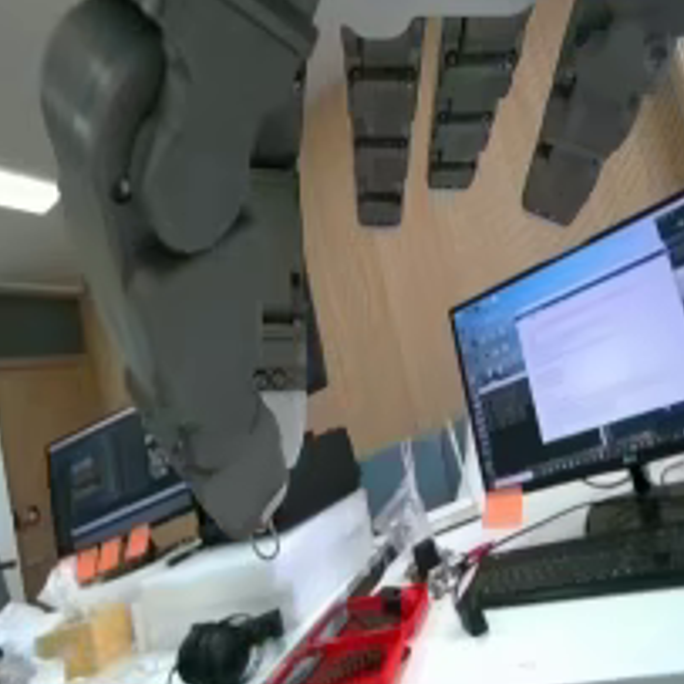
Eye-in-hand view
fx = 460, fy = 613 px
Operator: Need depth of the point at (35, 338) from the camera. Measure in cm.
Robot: 374.2 cm
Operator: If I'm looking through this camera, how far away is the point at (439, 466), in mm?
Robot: 2375 mm
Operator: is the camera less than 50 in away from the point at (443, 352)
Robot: no
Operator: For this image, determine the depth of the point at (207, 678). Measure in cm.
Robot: 78.8 cm
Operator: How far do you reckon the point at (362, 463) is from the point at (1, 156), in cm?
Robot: 263.9 cm
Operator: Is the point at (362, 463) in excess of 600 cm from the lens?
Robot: no
